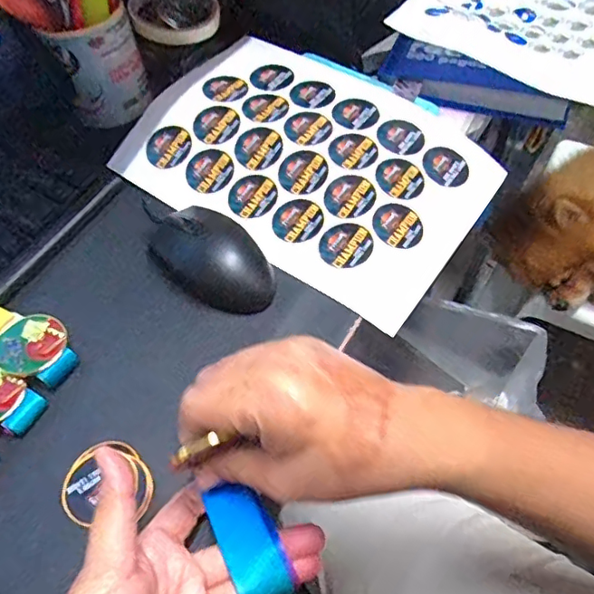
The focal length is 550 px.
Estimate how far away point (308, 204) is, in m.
0.469
